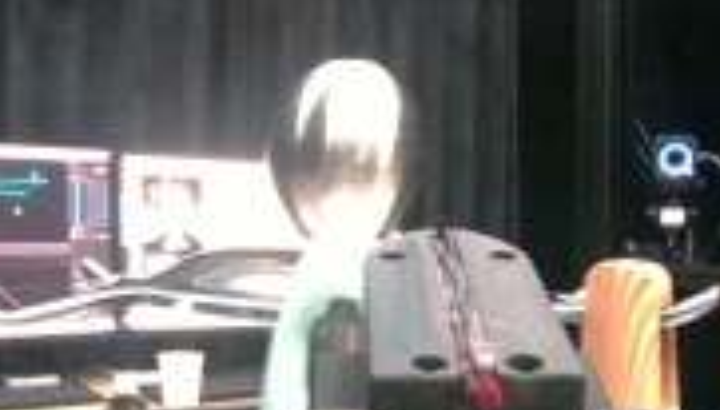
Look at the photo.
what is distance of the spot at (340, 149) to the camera Around 16.3 cm
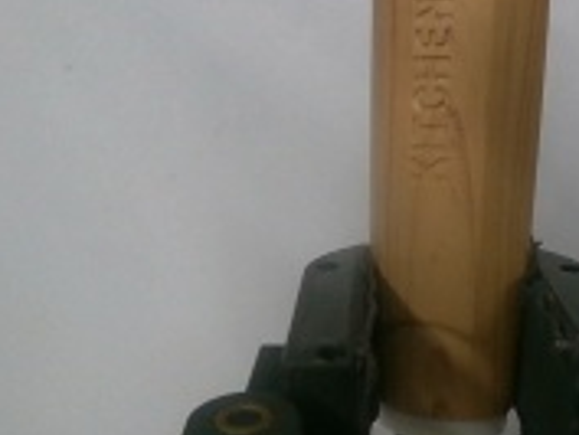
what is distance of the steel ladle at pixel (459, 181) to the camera Around 9.0 cm
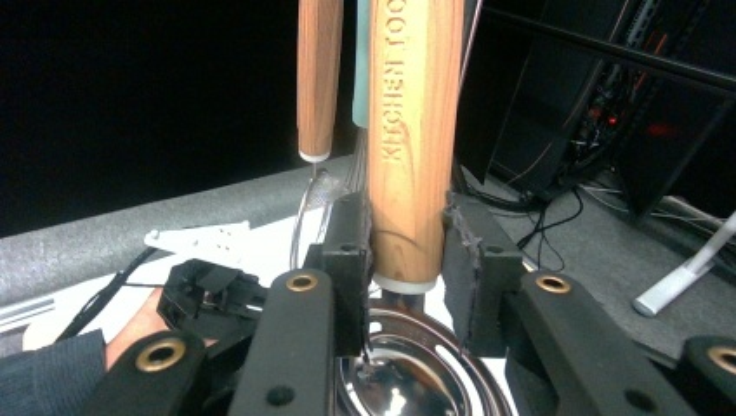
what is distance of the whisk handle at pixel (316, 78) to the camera Around 15.6 cm
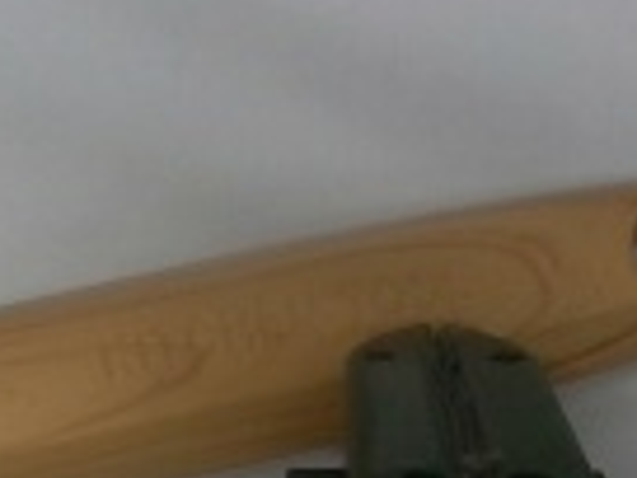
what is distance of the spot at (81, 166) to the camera Around 17.1 cm
